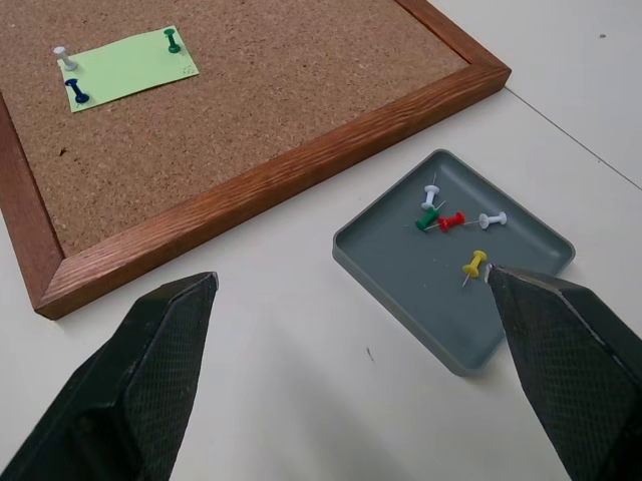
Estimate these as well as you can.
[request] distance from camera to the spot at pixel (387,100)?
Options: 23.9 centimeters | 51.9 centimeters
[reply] 23.9 centimeters
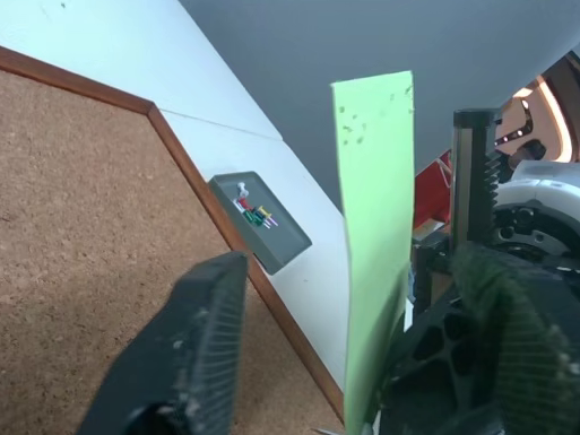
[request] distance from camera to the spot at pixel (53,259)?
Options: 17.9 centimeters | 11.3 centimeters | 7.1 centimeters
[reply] 17.9 centimeters
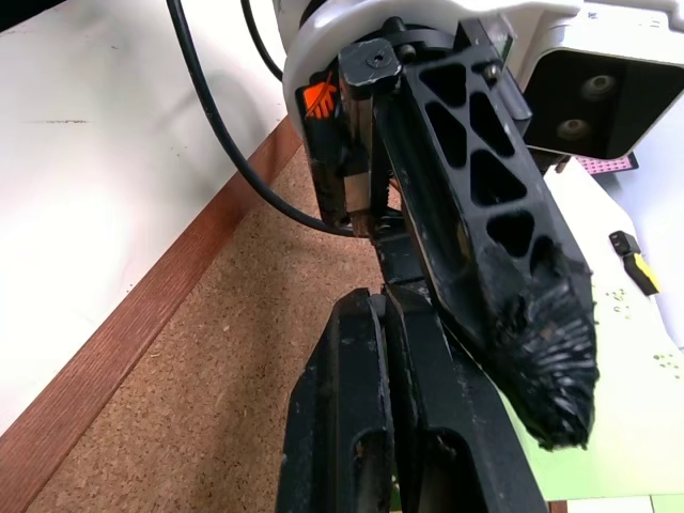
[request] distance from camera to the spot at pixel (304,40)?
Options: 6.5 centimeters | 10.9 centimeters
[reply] 10.9 centimeters
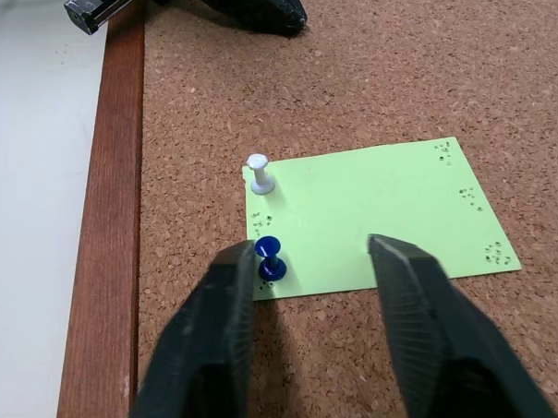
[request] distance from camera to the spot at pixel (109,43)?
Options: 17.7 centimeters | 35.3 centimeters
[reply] 17.7 centimeters
